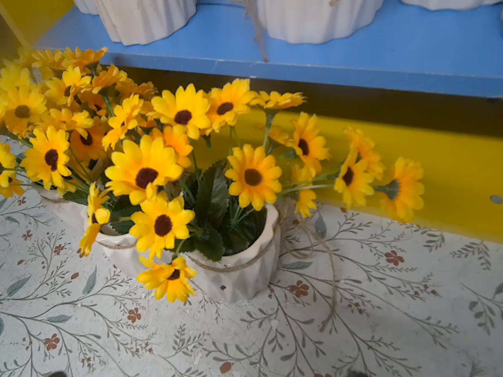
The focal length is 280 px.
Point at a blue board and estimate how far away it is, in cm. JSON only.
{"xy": [428, 51], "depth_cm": 17.9}
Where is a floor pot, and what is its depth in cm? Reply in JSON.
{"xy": [299, 18], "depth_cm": 19.4}
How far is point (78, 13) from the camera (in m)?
0.321
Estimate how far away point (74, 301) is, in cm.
30.5
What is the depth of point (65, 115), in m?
0.212
